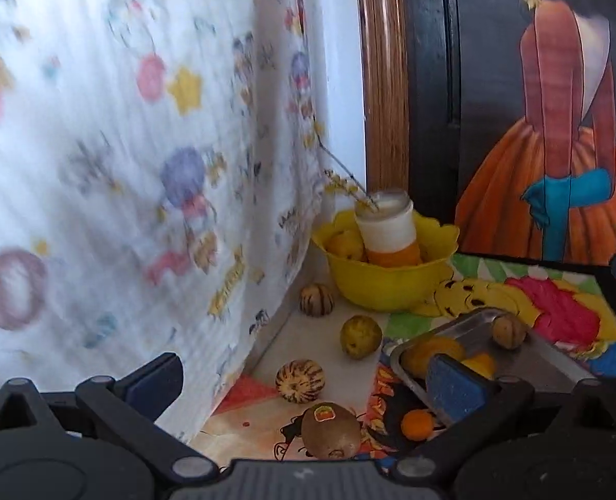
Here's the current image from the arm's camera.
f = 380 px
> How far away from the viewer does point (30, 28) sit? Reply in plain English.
Looking through the camera, point (30, 28) is about 0.118 meters away.
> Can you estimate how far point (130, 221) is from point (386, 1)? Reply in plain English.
Taking depth into account, point (386, 1) and point (130, 221) are 0.564 meters apart.
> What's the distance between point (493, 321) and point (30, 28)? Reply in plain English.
The distance separating point (493, 321) and point (30, 28) is roughly 0.540 meters.
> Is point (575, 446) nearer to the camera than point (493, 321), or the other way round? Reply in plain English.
Looking at point (493, 321) and point (575, 446), what sits nearer the lens is point (575, 446).
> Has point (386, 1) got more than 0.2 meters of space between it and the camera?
yes
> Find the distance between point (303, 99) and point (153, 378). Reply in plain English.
The distance of point (303, 99) from point (153, 378) is about 0.417 meters.
